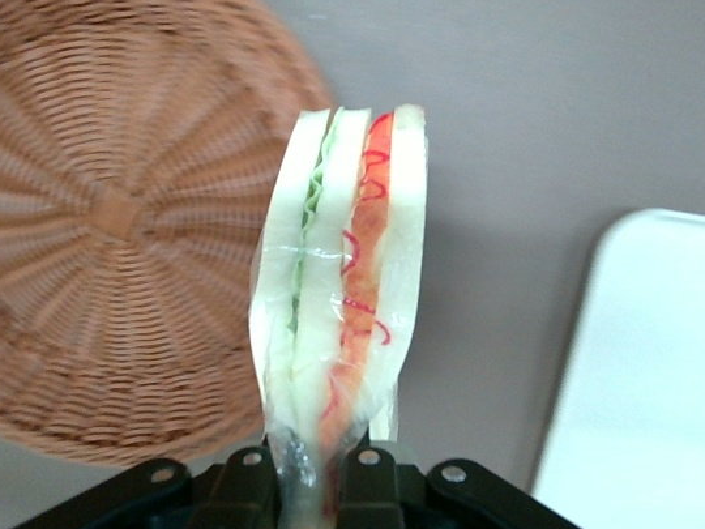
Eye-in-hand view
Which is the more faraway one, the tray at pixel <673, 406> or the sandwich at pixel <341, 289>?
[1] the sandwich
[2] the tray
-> [2]
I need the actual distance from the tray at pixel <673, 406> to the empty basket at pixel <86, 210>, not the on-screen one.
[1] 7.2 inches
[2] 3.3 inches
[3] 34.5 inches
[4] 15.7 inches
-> [4]
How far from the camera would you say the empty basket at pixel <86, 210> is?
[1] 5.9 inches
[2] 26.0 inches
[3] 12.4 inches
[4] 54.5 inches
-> [3]
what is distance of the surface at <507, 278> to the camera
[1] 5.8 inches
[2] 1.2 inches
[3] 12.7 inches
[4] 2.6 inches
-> [3]
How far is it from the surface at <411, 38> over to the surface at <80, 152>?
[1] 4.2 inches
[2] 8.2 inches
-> [2]
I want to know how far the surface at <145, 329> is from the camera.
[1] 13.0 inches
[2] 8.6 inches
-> [1]
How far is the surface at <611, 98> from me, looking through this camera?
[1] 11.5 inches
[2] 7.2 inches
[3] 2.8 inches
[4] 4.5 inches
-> [1]
